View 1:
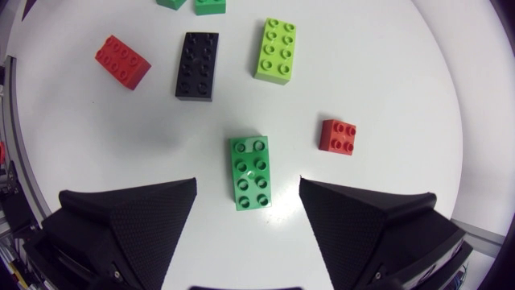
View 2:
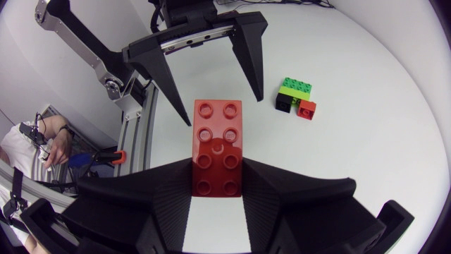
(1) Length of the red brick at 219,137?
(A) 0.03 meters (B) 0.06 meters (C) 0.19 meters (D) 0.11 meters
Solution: B
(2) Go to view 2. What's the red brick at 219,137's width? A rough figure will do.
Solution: 0.03 meters
